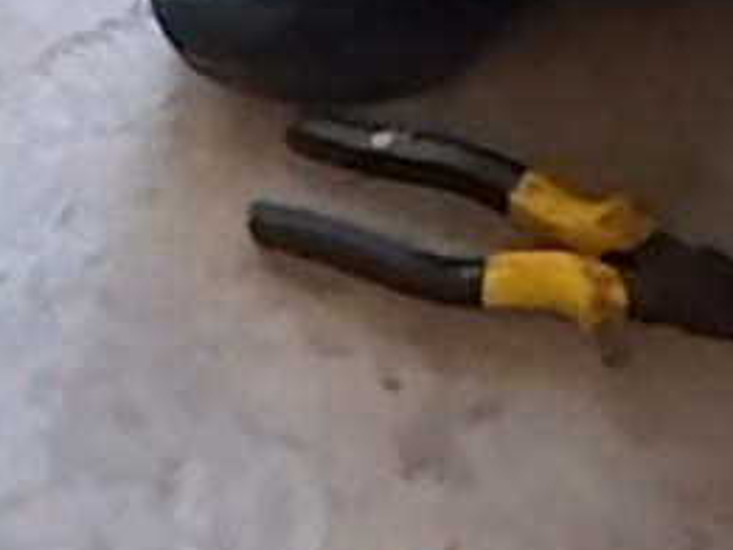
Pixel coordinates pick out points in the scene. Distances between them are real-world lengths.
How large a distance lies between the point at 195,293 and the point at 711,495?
0.620 ft

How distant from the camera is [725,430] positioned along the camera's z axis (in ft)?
2.077

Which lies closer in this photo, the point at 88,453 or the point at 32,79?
the point at 88,453

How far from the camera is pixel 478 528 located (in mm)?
616

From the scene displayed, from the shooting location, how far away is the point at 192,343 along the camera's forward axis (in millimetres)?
641

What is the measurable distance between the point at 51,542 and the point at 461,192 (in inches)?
7.71

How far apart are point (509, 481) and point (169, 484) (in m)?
0.115

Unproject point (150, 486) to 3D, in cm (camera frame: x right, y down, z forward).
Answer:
(-7.4, 7.2, 61.9)

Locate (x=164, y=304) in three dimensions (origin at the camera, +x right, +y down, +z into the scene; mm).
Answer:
(-72, 11, 648)

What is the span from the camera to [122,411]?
2.066 ft

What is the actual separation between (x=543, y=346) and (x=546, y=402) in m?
0.020

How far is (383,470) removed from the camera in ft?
2.048

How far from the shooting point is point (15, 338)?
643 millimetres

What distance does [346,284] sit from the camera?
655mm

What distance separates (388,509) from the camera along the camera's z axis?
0.618m

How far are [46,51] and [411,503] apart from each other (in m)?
0.230

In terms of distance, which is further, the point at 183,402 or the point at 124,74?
the point at 124,74

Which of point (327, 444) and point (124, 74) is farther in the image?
point (124, 74)

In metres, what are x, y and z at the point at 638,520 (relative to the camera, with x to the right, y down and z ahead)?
(0.089, 0.081, 0.619)

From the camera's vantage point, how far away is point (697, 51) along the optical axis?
69.7 cm

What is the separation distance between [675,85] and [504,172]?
0.076 meters
